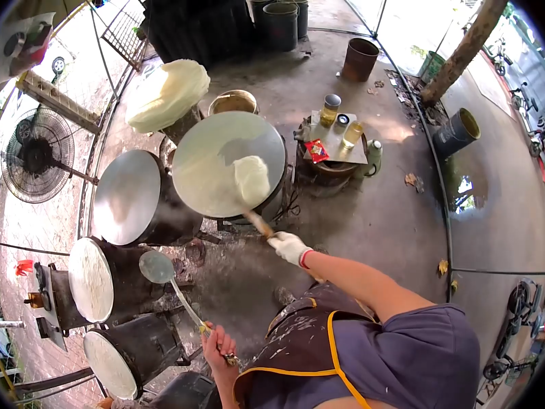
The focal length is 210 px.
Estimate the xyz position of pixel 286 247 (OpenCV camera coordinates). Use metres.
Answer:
(0.038, 0.114, 0.546)

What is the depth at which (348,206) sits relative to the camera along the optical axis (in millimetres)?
1461

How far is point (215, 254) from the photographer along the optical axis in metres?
1.411

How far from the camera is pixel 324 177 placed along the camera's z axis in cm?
111.2

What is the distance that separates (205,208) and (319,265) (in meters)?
0.386

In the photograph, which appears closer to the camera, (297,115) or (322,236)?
(322,236)

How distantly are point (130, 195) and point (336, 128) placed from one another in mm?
1023

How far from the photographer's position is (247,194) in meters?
0.628

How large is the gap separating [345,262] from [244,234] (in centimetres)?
109.1

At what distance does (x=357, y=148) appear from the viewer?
3.319 ft

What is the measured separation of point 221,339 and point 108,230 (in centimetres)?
64.3

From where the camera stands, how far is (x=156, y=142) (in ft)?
5.504

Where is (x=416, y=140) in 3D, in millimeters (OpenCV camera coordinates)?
(1362, -604, 1561)

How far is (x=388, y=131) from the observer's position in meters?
1.615

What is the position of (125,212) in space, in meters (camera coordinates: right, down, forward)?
(-0.545, 0.028, 0.637)

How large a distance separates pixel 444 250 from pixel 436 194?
529 millimetres

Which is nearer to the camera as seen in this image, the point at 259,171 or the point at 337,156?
the point at 259,171

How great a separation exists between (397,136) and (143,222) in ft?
6.488

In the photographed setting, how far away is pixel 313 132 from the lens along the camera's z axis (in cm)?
101.4

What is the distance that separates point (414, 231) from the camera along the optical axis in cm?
143.8

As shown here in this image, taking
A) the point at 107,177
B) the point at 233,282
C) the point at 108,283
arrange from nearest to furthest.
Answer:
the point at 108,283
the point at 107,177
the point at 233,282

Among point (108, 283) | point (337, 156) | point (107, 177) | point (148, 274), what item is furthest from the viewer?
point (337, 156)
